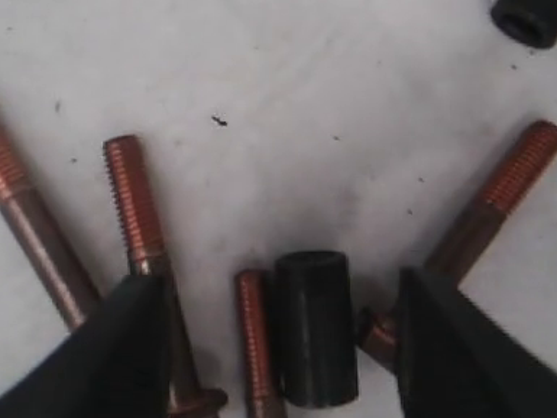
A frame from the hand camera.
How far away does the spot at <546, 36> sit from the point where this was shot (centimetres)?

17.1

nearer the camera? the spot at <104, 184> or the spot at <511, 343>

spot at <511, 343>

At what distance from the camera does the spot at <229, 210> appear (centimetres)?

17.7

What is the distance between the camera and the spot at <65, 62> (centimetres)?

16.8

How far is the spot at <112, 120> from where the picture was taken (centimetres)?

17.1

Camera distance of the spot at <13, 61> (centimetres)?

16.7

